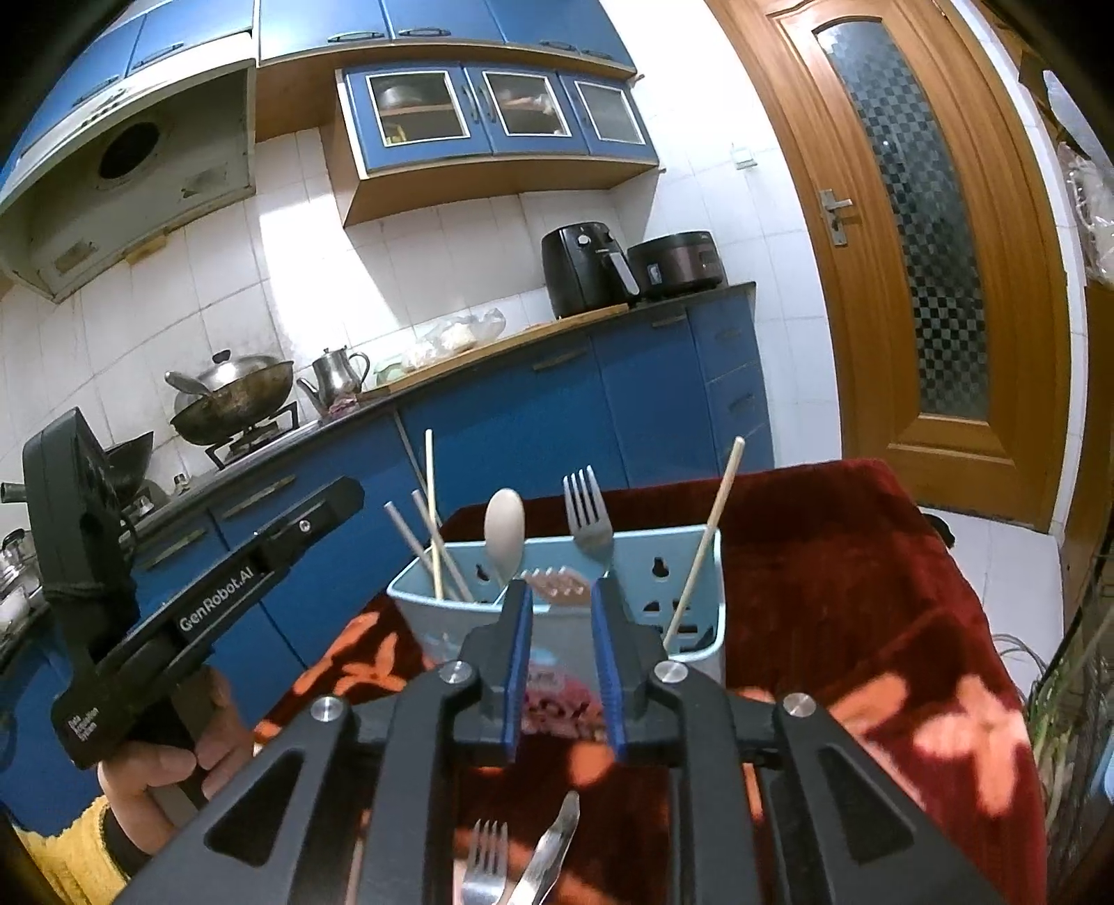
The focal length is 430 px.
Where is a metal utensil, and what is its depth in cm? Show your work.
Position in the image: (590, 526)
Edge pixels: (573, 474), (601, 562)
Size in pixels = sqrt((601 - 573)^2 + (562 - 474)^2) = 92 px
Real size ≈ 5.4 cm
Distance = focal length * real size / size in pixels = 430 * 5.4 / 92 = 25.2 cm
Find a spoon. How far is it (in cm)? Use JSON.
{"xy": [505, 520], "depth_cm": 25.4}
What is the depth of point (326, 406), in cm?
99.0
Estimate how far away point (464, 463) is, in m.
0.80
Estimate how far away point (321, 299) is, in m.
0.99
